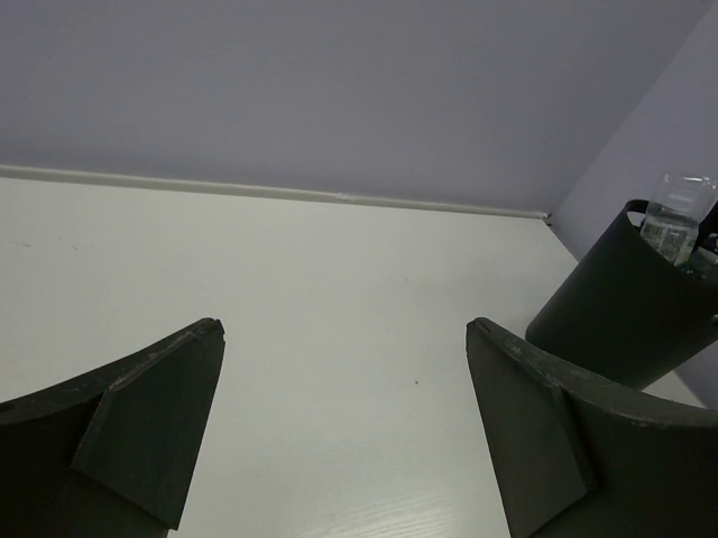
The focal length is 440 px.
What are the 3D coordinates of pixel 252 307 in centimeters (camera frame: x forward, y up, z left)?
(57.0, -4.2, 14.2)

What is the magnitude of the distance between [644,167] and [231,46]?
2.628 feet

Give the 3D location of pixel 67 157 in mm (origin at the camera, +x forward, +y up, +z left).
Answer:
(652, 177, 442)

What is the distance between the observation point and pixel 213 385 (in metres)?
0.142

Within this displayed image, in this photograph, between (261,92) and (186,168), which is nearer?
(261,92)

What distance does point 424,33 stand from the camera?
2.182 ft

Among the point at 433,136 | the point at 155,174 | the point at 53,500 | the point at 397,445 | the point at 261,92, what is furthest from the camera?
the point at 433,136

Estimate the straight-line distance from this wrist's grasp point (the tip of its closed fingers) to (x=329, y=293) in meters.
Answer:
0.484

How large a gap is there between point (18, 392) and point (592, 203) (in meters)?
1.053

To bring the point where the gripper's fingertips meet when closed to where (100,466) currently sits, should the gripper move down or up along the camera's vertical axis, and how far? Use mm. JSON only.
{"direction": "down", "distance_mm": 19}

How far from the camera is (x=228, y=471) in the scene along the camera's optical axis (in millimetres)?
419

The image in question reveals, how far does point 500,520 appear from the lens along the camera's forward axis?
1.549 feet

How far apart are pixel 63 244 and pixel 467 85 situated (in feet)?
2.162

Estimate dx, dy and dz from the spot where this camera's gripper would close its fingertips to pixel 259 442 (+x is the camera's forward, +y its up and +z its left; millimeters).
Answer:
(299, -155, 99)

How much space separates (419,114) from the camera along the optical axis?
768 millimetres

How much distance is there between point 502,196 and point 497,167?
0.089 meters

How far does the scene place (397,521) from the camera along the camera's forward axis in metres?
0.436

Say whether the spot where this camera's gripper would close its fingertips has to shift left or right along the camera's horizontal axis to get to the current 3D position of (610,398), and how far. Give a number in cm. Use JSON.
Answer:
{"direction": "right", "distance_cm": 5.0}

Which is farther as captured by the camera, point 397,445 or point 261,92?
point 261,92

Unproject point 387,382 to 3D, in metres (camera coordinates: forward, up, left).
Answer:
(0.553, -0.135, -0.032)

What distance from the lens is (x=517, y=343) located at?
4.54 inches

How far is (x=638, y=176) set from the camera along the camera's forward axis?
2.892 ft

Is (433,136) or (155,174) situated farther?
(433,136)

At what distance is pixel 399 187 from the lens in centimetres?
88.0

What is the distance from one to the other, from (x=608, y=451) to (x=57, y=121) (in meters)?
0.758

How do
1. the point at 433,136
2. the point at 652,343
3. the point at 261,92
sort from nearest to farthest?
the point at 652,343
the point at 261,92
the point at 433,136

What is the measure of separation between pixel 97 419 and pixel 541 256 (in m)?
0.926
